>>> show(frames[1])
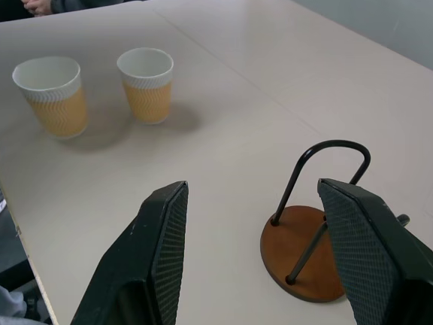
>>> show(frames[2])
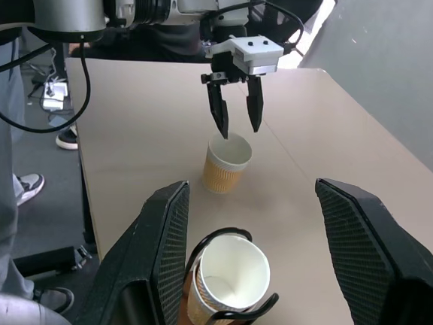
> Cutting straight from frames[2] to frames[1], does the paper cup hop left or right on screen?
left
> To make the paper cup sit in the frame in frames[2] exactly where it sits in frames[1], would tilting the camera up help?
no
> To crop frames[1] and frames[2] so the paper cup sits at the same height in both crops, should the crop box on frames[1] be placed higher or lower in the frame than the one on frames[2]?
higher
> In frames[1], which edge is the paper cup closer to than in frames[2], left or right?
left
